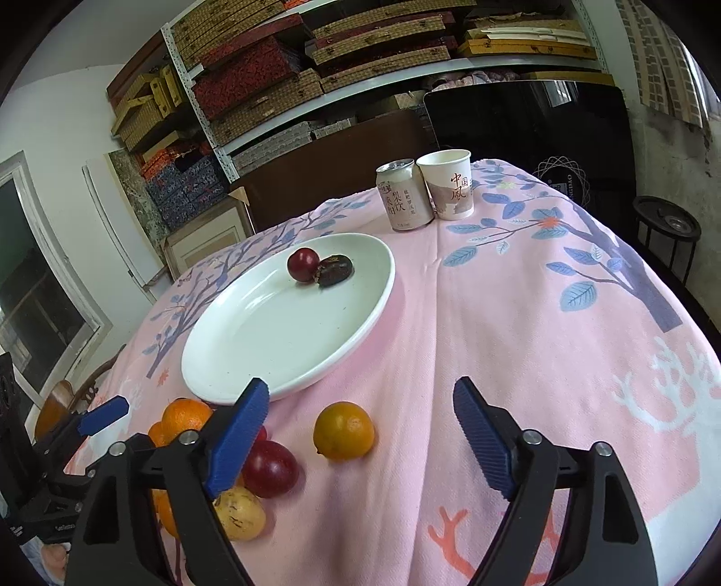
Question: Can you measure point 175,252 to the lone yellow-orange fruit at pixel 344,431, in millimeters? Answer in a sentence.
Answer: The distance of point 175,252 from the lone yellow-orange fruit at pixel 344,431 is about 1562 mm.

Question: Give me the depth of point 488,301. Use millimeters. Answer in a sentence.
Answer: Along the camera's viewing axis, point 488,301 is 210 mm out.

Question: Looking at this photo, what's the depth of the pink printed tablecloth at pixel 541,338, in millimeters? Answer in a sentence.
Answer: Along the camera's viewing axis, the pink printed tablecloth at pixel 541,338 is 162 mm out.

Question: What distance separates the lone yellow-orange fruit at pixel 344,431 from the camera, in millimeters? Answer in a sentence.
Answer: The lone yellow-orange fruit at pixel 344,431 has a depth from the camera of 147 mm.

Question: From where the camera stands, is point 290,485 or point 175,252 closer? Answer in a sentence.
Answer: In the comparison between point 290,485 and point 175,252, the closer to the camera is point 290,485.

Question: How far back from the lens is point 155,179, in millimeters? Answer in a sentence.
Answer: The photo places point 155,179 at a depth of 1151 mm.

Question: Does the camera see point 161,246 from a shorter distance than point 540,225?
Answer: nope

